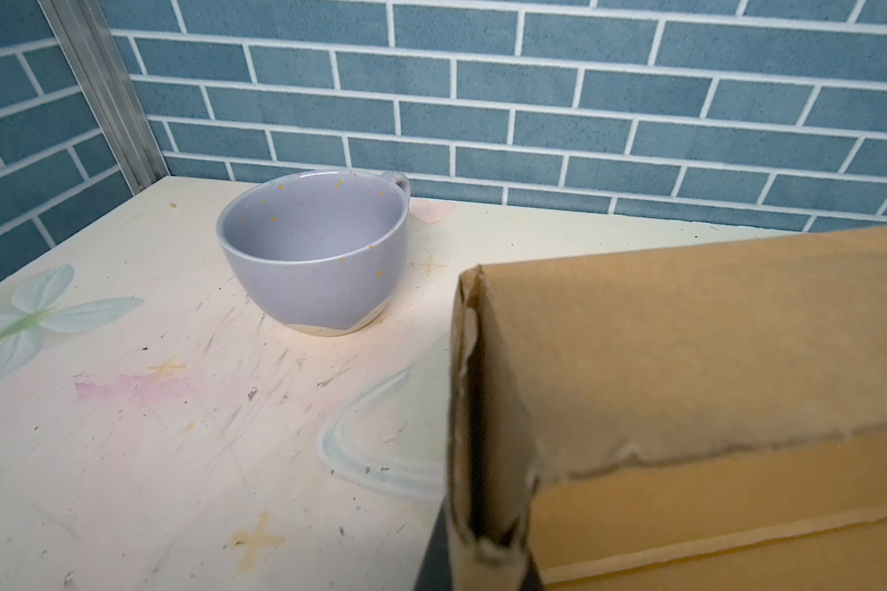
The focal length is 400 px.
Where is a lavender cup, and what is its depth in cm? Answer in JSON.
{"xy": [314, 232], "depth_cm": 33.3}
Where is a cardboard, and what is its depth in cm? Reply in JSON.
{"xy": [867, 359], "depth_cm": 6.9}
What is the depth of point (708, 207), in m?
0.468
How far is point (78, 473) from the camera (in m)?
0.215
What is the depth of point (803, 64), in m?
0.379
